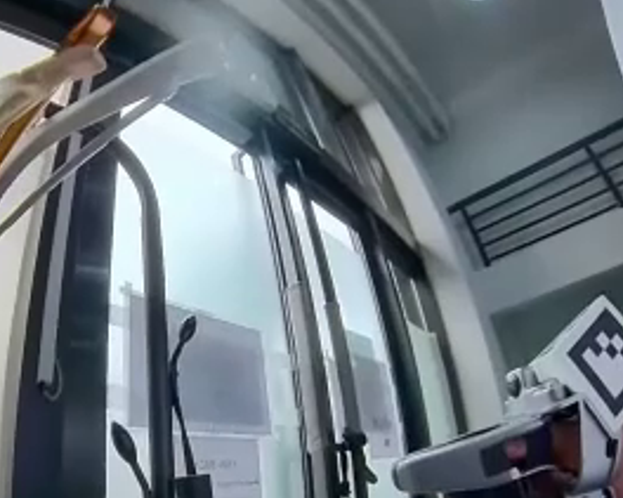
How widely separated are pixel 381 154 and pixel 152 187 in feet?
11.542

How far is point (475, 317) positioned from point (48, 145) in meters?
2.788

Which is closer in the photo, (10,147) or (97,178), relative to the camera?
(10,147)

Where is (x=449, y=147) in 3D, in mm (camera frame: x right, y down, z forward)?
(1749, -1292, 4910)

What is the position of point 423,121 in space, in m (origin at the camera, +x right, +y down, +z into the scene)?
(1.438, -1.601, 4.901)

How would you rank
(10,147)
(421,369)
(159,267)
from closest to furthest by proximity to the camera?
(10,147) < (159,267) < (421,369)

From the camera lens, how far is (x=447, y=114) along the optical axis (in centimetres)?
495.6

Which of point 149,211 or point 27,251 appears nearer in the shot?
point 149,211

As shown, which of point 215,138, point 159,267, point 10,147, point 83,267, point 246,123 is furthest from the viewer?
point 246,123

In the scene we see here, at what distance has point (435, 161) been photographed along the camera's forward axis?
4.920 m

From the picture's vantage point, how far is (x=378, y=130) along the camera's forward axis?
12.800ft

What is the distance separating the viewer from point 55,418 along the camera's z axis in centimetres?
37.9

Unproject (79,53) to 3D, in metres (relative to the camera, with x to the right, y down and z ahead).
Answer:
(-0.112, -0.117, 0.168)

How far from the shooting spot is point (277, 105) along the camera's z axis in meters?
1.768

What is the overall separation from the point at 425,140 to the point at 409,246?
9.409ft

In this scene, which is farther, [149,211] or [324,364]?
[324,364]

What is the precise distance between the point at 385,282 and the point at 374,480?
1.148m

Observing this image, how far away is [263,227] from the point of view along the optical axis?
1.311 metres

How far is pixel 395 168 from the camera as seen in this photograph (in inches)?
141.48

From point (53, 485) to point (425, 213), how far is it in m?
3.226

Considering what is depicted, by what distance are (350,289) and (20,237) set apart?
1363mm

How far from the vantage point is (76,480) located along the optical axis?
15.38 inches

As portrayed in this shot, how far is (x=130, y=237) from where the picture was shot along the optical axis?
787mm
